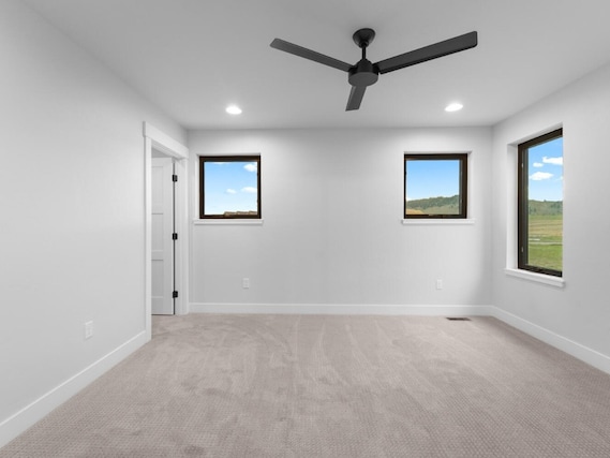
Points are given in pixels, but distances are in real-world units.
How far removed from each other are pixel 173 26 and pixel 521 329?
14.1ft

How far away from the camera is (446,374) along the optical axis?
242 cm

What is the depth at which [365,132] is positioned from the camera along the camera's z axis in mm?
4084

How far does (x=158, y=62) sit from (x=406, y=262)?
3.44m

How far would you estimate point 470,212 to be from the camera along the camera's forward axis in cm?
408

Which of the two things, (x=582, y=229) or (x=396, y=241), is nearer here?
(x=582, y=229)

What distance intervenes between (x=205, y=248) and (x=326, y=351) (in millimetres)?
2173

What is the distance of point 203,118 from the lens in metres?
3.68

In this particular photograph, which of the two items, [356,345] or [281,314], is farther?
[281,314]

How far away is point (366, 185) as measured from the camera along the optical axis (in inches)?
160

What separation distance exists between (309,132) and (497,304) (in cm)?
324

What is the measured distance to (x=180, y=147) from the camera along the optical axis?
3.82 m

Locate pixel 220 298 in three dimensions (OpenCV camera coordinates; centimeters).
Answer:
(-113, 93, 412)

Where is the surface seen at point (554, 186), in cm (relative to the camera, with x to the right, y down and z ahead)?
(255, -44, 322)

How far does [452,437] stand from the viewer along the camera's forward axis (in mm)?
1703

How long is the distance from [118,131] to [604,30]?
3.61 m

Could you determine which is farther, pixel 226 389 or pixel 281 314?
pixel 281 314

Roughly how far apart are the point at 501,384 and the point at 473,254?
209 centimetres

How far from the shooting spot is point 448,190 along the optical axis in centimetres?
419

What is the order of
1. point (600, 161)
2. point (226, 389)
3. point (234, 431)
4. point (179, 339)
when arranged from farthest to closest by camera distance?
point (179, 339) → point (600, 161) → point (226, 389) → point (234, 431)

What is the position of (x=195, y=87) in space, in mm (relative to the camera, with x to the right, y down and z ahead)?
(-1009, -1303, 2851)

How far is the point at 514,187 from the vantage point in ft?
12.3

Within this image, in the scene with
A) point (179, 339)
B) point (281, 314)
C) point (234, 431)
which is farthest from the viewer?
point (281, 314)
